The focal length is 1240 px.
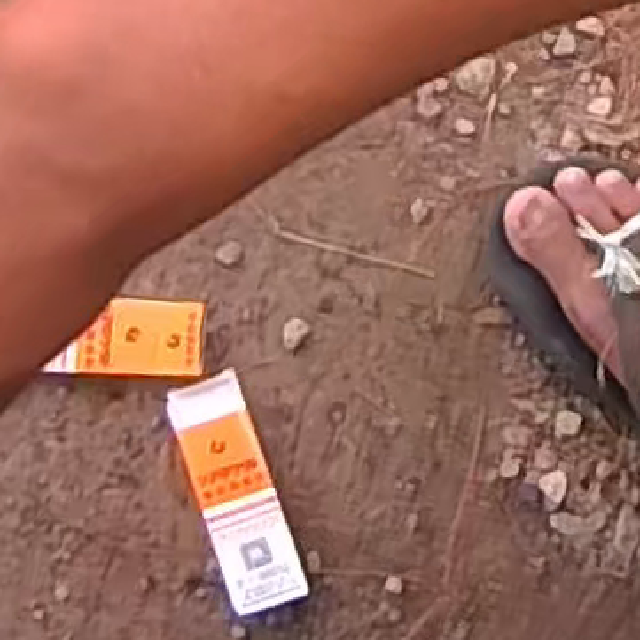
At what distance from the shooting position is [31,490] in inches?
26.42

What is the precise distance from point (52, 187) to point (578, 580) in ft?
1.63

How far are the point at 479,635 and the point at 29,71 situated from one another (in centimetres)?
50.6

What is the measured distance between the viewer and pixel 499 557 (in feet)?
2.19

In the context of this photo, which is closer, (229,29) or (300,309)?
(229,29)

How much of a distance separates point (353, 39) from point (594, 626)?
517 millimetres

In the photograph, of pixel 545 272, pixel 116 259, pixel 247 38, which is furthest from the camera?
pixel 545 272

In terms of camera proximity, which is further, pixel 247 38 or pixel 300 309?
pixel 300 309

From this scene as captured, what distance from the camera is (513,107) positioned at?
67.1 centimetres

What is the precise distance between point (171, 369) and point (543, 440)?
7.99 inches

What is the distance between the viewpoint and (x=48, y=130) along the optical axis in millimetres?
238

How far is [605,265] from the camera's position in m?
0.61

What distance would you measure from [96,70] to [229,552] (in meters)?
0.45

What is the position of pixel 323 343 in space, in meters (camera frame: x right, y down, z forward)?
(0.002, 0.012, 0.671)

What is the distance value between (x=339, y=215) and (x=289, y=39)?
1.481ft

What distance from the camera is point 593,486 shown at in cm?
66.8

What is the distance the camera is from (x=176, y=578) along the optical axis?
0.67m

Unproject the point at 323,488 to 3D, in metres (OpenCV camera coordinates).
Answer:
(0.002, 0.091, 0.669)

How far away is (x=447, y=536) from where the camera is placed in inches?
26.33

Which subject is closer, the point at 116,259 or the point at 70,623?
the point at 116,259

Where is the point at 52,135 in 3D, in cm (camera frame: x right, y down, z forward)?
(-5.1, -3.5, 23.8)

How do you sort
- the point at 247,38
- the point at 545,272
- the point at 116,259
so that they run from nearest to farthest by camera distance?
the point at 247,38 → the point at 116,259 → the point at 545,272

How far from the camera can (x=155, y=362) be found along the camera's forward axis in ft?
2.13
